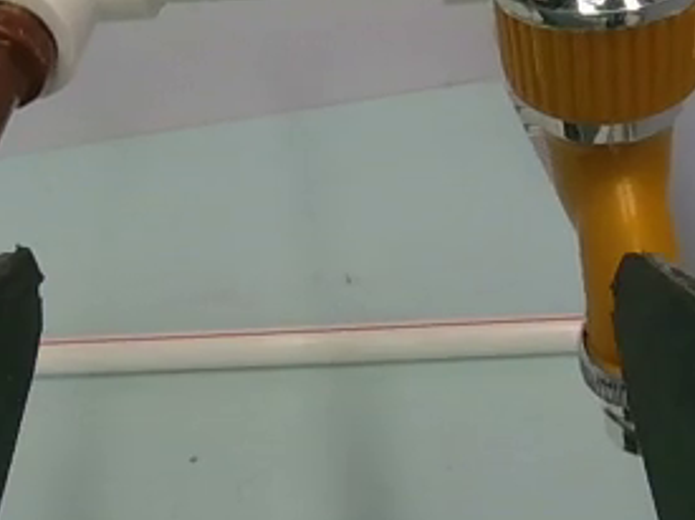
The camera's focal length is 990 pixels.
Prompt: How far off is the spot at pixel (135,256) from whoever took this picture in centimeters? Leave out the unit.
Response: 75.7

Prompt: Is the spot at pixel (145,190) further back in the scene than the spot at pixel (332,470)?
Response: yes

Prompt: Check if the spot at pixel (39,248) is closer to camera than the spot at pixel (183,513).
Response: no

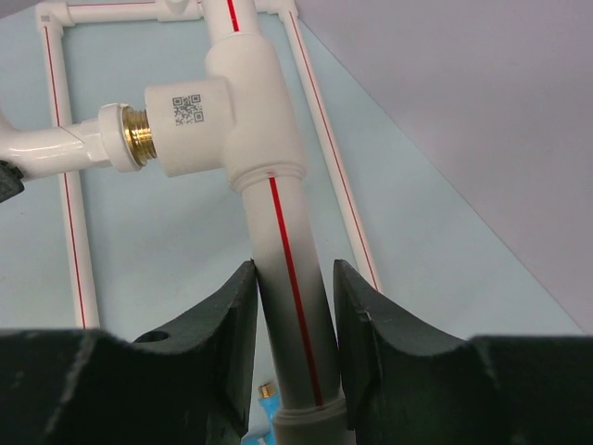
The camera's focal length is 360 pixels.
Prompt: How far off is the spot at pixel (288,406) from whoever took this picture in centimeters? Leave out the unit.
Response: 13.5

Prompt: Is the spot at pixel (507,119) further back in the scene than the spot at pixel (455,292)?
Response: no

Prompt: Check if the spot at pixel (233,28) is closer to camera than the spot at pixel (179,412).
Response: no

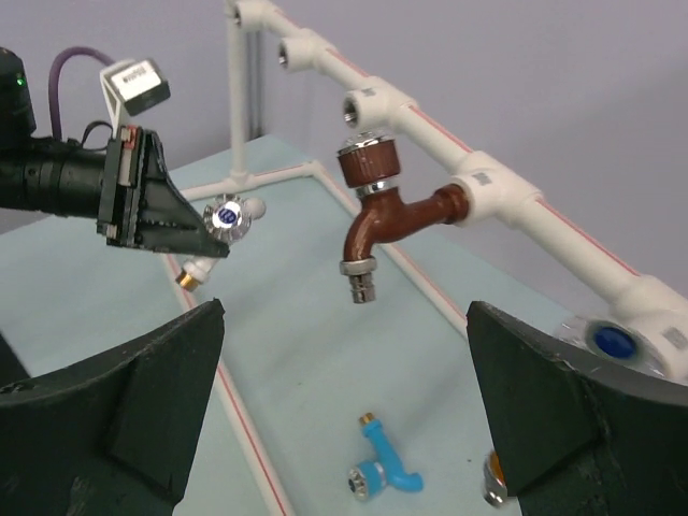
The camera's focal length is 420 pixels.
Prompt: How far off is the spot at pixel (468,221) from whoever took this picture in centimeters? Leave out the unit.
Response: 29.5

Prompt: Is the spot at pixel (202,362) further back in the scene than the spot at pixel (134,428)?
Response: yes

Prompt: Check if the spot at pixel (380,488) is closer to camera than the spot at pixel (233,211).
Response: no

